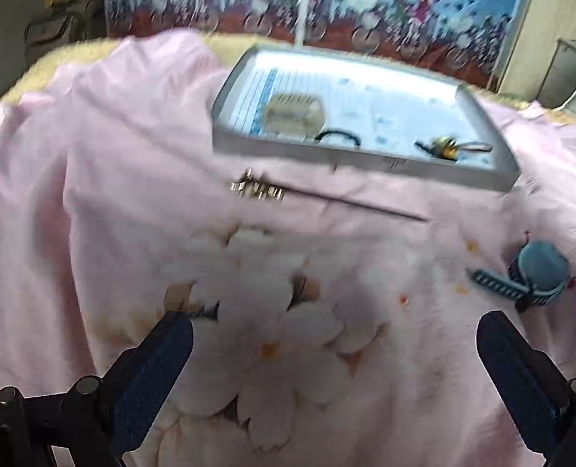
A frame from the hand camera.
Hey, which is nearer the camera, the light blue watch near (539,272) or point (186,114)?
the light blue watch near (539,272)
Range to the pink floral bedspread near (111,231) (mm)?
about 207 mm
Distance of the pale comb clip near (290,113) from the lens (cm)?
about 32.0 cm
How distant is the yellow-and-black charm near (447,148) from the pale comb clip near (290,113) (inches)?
about 7.5 in
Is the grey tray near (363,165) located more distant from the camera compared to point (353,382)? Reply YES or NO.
YES
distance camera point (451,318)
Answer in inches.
about 7.6 in
